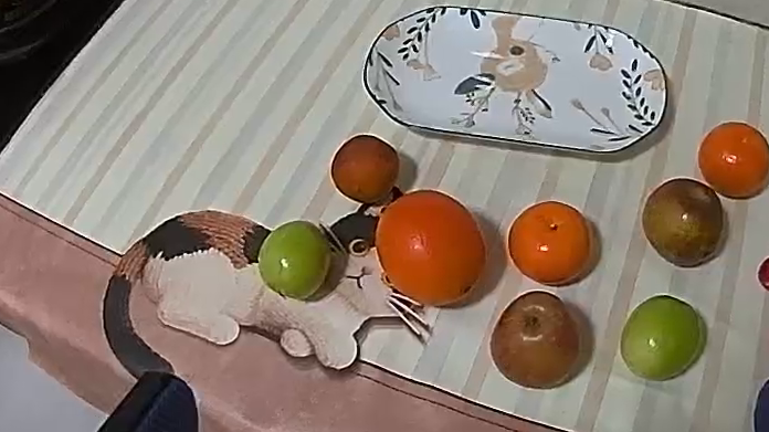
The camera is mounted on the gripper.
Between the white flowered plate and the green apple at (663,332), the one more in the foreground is the green apple.
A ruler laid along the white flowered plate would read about 285 mm.
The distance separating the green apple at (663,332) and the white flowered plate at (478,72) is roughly 313 mm.
